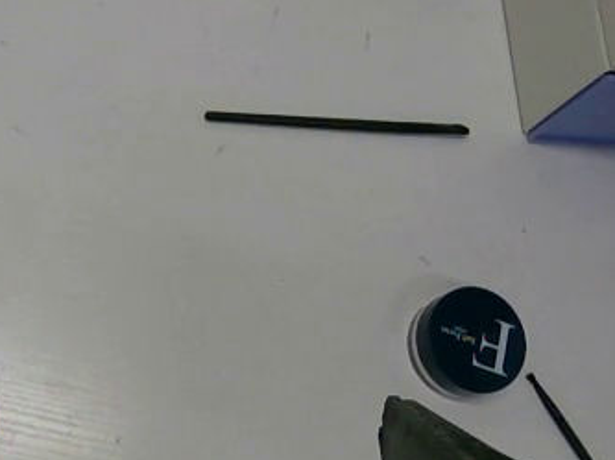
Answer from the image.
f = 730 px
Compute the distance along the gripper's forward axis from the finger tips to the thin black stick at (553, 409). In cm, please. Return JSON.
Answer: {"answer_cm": 16.3}
